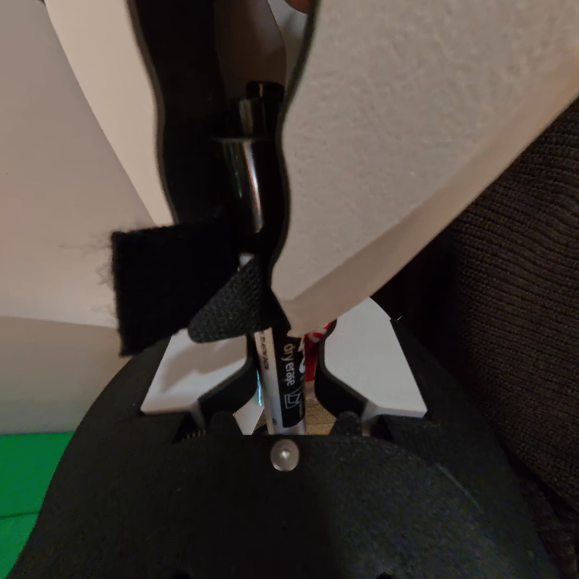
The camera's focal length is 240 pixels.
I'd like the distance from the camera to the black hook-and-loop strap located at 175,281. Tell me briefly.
The black hook-and-loop strap located at 175,281 sits about 0.040 m away.
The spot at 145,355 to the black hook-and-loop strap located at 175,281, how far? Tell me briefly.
That's roughly 0.050 m.
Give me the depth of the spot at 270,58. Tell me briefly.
About 0.069 m.
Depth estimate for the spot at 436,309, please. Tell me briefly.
Close to 0.213 m.
